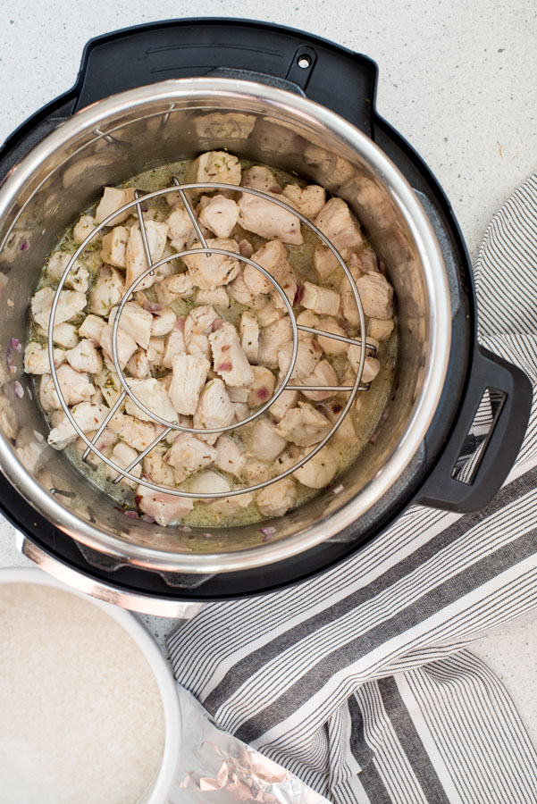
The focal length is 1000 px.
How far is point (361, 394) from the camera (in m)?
0.602
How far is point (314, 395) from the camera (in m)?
0.612
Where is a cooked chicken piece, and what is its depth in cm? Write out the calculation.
Position in the image: (230, 356)
Edges: (219, 327), (241, 387)
Size in the image = √((241 − 219)² + (387 − 327)²) = 64 px
Actual size ≈ 3.8 cm
Distance = focal length × actual size ÷ size in the image = 1000 × 3.8 ÷ 64 = 59.4 cm
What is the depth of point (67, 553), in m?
0.543
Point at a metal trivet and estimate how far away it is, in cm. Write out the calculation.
Position in the image: (150, 272)
Edges: (188, 497), (225, 186)
Size in the image = √((225 − 188)² + (497 − 186)²) = 313 px
Actual size ≈ 18.3 cm
Distance = focal length × actual size ÷ size in the image = 1000 × 18.3 ÷ 313 = 58.5 cm
